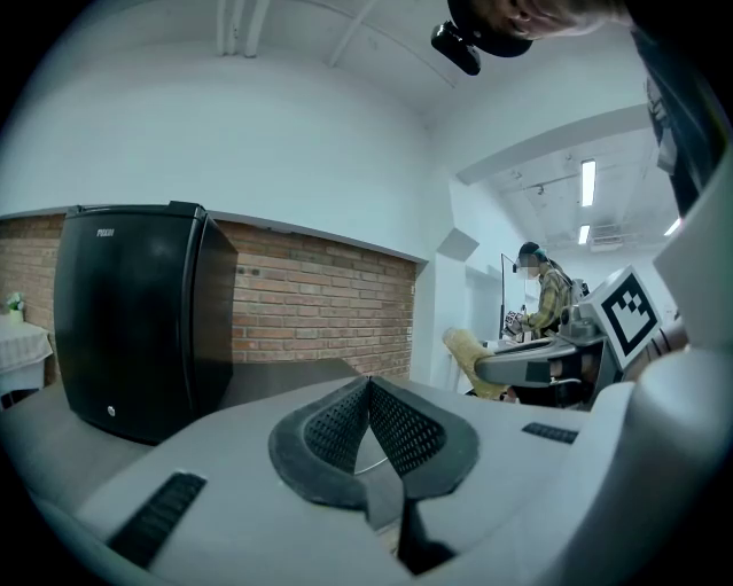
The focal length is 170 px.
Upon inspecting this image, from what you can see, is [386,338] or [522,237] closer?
[386,338]

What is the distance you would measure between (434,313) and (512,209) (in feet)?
11.285

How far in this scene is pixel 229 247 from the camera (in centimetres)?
43.1

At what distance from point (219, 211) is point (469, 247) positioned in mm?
1618

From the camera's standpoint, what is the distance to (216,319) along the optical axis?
1.215 feet

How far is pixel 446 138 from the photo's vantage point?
3.799 ft

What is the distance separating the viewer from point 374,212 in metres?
0.965

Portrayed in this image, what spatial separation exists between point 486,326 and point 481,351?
6.619 ft

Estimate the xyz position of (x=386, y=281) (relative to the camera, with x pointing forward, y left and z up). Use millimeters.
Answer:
(1172, -134, 79)

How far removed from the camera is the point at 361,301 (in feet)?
3.502

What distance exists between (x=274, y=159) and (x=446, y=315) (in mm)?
1432

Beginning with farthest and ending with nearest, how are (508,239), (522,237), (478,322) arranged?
(522,237)
(508,239)
(478,322)

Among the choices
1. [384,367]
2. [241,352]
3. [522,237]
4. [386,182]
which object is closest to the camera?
[241,352]

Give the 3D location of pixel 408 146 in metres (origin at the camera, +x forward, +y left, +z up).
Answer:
(1.168, -0.355, 1.239)

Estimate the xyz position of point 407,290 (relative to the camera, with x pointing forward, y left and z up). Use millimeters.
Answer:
(1278, -311, 17)

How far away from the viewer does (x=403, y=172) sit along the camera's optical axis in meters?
1.108

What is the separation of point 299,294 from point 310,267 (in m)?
0.153

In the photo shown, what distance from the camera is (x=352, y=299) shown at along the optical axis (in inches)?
40.69

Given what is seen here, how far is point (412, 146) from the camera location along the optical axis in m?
1.191

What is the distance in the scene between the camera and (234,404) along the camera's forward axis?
0.387 m

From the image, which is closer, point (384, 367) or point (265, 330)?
point (265, 330)

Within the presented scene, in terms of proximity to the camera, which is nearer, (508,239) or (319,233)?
(319,233)

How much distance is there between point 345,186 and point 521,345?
1.010 metres
